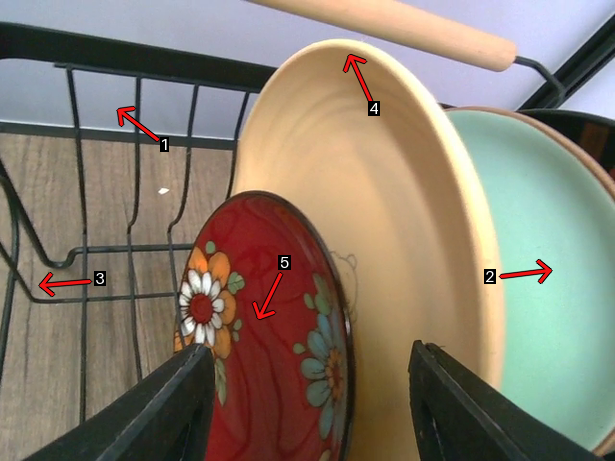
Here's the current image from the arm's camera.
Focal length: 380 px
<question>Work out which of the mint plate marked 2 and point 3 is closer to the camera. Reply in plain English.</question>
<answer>The nearer one is the mint plate marked 2.</answer>
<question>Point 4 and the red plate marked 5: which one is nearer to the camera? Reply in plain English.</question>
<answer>Looks like point 4.</answer>
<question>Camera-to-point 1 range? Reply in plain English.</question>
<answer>Maybe 35.9 centimeters.</answer>
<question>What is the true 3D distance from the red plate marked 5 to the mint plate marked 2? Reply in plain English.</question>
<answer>Somewhere around 13.4 centimeters.</answer>
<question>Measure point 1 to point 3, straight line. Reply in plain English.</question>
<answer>Approximately 19.3 centimeters.</answer>
